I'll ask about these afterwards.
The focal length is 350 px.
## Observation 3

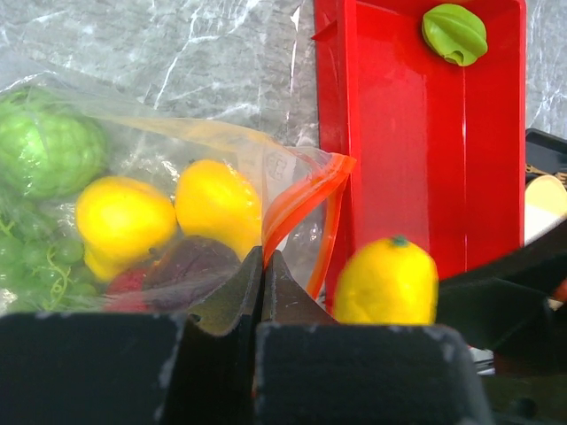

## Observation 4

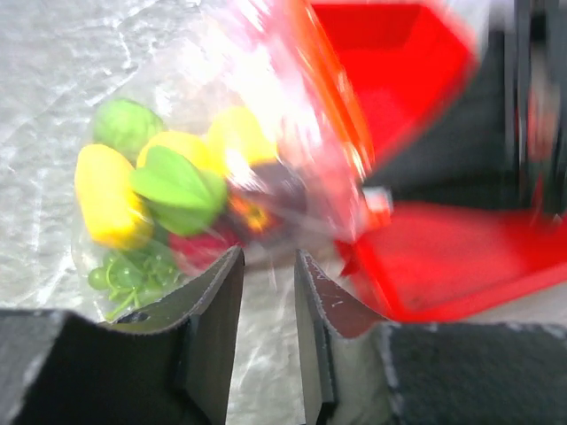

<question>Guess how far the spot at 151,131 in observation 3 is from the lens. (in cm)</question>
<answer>30.7 cm.</answer>
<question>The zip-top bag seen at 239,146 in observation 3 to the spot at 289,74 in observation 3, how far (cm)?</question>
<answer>About 10.0 cm.</answer>
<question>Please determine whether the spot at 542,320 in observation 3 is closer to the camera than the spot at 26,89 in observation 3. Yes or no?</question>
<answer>yes</answer>
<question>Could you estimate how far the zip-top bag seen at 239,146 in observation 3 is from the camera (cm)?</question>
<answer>Estimated at 34.1 cm.</answer>
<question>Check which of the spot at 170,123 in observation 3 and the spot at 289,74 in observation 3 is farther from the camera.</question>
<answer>It would be the spot at 289,74 in observation 3.</answer>
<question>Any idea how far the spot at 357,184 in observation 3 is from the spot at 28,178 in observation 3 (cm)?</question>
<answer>Just about 25.8 cm.</answer>
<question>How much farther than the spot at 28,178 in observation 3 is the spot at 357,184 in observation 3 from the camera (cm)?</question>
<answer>Depth difference is 8.9 cm.</answer>
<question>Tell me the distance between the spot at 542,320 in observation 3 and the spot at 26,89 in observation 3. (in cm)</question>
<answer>They're about 36.9 cm apart.</answer>
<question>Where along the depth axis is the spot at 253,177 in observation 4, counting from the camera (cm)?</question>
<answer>The spot at 253,177 in observation 4 sits about 22.9 cm away.</answer>
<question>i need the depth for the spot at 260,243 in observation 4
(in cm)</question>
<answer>Approximately 24.8 cm.</answer>
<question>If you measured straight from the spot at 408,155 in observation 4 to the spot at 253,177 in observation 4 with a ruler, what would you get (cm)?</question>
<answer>Looks like 9.7 cm.</answer>
